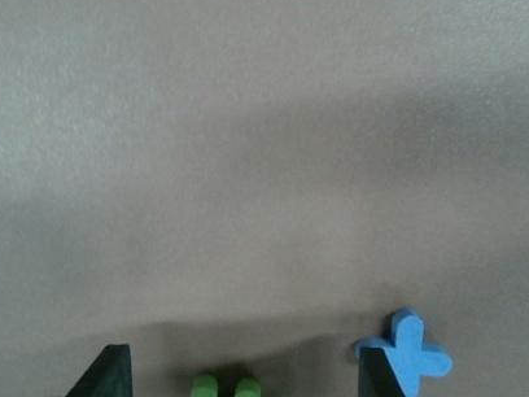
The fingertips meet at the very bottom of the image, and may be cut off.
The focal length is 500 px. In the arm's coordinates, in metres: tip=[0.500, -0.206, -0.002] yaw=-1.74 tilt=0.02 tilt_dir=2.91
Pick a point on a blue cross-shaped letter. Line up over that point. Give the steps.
Blue cross-shaped letter: at (414, 358)
Going straight down, the gripper lands at: (243, 384)
Gap right in the picture ≈ 0.055 m
Gap up in the picture ≈ 0.009 m
Picture right, in the arm's axes = (cos(yaw), sin(yaw)) = (cos(-1.74), sin(-1.74)) = (-0.168, -0.986)
Picture up, in the arm's axes = (-sin(yaw), cos(yaw)) = (0.986, -0.168)
Move = gap right · picture right + gap up · picture up = 0.055 · (-0.168, -0.986) + 0.009 · (0.986, -0.168) = (0.000, -0.056) m
Goal = tip + move = (0.500, -0.206) + (0.000, -0.056) = (0.500, -0.262) m
Distance to move = √(0.000² + (-0.056)²) = 0.056 m
Lined up to begin with (within 0.02 m)? 0.056 ≥ 0.02, so no
